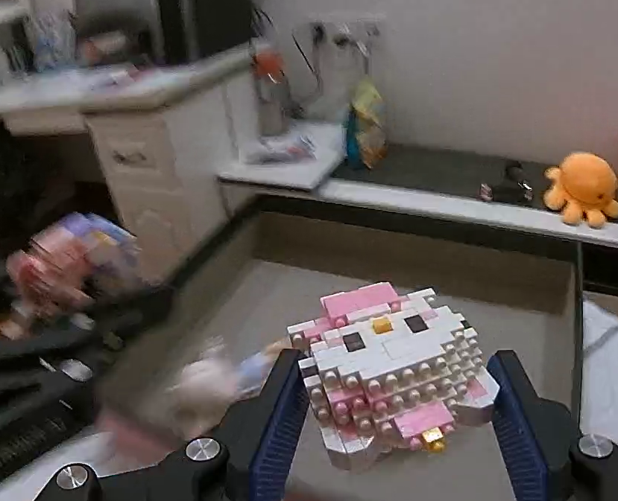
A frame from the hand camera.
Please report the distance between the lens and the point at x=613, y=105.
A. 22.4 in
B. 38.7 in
B
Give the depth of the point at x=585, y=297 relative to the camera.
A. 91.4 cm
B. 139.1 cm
A
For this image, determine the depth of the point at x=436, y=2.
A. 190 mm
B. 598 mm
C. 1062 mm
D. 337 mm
C
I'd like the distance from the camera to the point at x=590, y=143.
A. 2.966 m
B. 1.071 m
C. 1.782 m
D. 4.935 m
B
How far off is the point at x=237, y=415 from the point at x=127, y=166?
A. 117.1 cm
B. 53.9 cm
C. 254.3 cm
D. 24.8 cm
A
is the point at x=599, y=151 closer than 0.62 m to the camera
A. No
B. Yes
A
